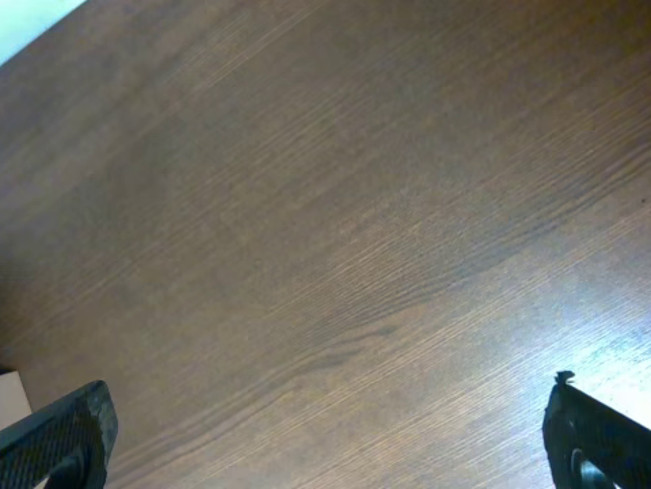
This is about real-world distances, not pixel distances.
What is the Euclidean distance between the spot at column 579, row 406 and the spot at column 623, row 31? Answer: The segment joining the spot at column 579, row 406 and the spot at column 623, row 31 has a length of 395 millimeters.
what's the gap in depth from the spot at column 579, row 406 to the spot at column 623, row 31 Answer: Relative to the camera, the spot at column 623, row 31 is deeper than the spot at column 579, row 406 by 273 millimeters.
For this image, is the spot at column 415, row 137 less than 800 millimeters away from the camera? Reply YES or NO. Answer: YES
